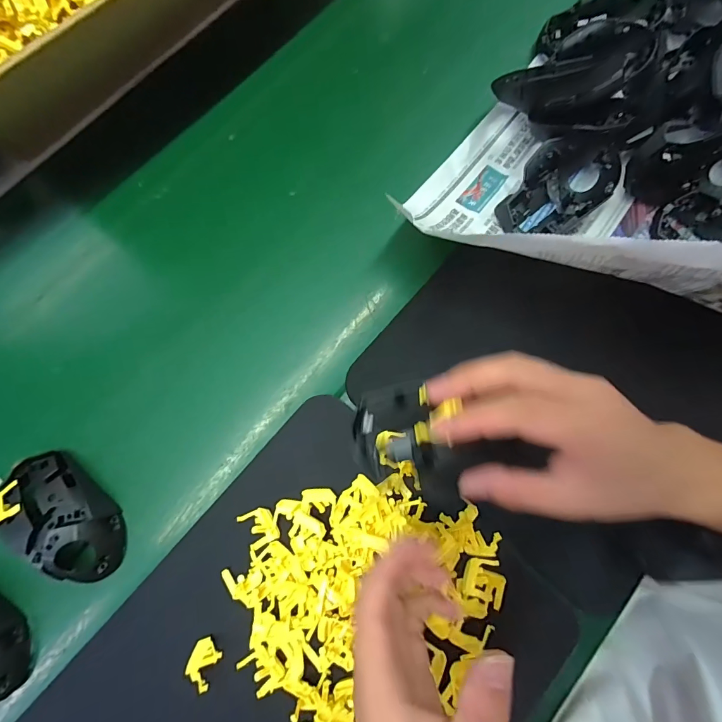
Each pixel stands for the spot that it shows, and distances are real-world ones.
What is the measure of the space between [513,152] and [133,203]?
1.299 ft

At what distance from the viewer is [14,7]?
1.043 ft

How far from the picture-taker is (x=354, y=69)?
16.54 inches

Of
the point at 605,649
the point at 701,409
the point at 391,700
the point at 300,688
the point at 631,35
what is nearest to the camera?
the point at 391,700

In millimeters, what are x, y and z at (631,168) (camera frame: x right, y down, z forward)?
(255, -182, 349)

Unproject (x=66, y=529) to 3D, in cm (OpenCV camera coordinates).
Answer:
(-22.9, 13.1, 29.7)

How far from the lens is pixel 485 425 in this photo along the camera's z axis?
0.643 feet

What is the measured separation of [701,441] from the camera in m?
0.225

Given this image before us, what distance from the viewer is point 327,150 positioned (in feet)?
1.293

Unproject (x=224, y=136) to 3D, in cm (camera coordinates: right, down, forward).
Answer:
(-14.6, -24.2, 40.1)

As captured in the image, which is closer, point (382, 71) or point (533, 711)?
point (533, 711)

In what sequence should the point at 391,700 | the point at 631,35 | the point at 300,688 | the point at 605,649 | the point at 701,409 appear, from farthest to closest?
the point at 701,409 > the point at 631,35 > the point at 605,649 > the point at 300,688 > the point at 391,700

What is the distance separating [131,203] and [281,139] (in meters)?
0.168

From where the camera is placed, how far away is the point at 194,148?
0.399 metres

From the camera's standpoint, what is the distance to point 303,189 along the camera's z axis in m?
0.392

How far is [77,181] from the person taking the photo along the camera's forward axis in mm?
622

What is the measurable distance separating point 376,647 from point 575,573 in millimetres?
226

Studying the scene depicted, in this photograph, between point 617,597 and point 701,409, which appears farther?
point 701,409

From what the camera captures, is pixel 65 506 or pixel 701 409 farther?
pixel 701 409

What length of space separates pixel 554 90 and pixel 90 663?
0.625m

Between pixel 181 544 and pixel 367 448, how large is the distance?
0.177 metres

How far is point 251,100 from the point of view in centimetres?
40.2

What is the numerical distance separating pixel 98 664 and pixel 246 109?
52.3 centimetres
